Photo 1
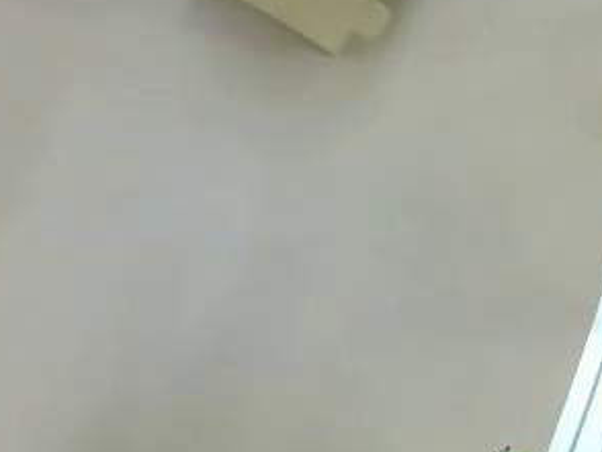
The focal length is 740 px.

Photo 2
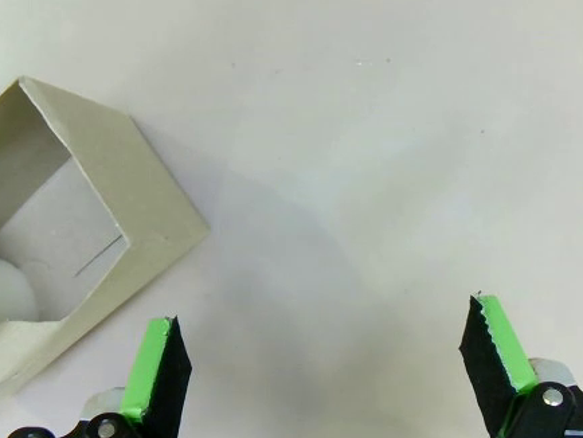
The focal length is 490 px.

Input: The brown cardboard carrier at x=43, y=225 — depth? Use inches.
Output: 10.5
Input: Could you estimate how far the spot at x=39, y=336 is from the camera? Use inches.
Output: 6.9
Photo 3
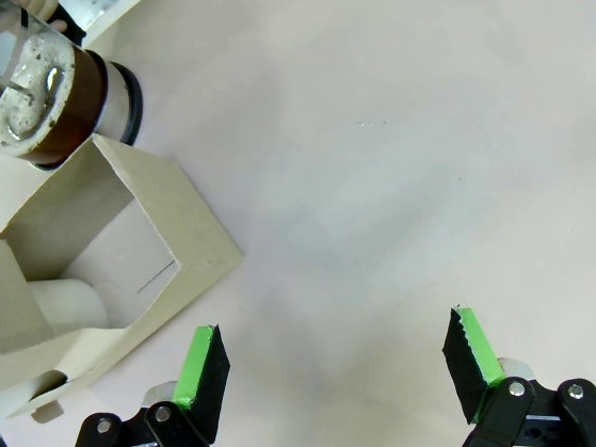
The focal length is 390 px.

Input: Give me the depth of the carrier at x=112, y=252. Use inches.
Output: 10.7
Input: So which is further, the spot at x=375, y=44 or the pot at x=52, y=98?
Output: spot at x=375, y=44
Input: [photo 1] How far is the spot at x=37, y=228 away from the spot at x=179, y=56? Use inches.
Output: 4.5
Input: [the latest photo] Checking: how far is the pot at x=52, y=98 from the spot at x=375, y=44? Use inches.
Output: 8.4
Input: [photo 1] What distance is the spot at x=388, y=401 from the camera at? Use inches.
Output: 14.7
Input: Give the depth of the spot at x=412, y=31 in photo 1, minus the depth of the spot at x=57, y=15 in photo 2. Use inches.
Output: 5.4
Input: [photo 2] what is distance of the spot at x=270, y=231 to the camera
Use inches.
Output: 9.7
